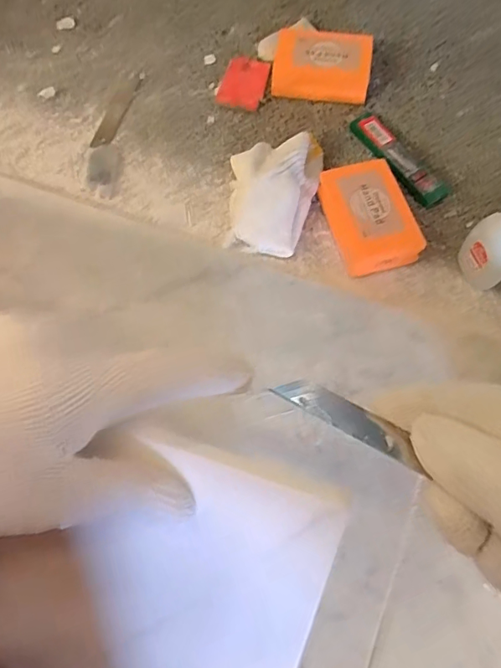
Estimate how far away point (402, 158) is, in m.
0.448
